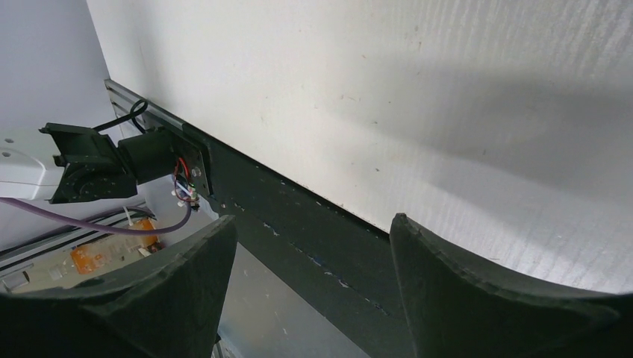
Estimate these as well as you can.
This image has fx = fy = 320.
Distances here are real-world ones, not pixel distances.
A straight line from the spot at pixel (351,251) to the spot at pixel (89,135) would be 35.6 centimetres long.
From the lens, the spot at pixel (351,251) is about 24.3 centimetres away.
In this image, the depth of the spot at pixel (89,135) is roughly 39.1 centimetres.
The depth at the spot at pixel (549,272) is 14.1 centimetres.
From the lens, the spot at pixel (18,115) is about 56.3 centimetres away.
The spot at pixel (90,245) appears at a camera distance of 71.8 centimetres.
